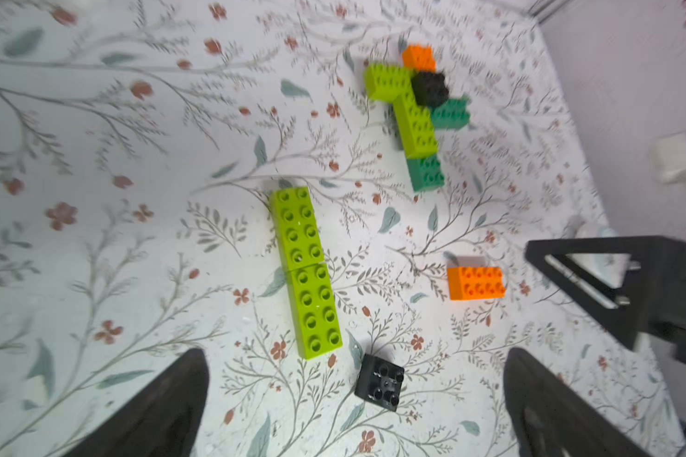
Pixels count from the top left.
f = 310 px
horizontal and vertical fingertip correction for the loose black brick = 17 millimetres to the right, then 166 millimetres down
tool tip to the loose black brick along axis = 102 millimetres
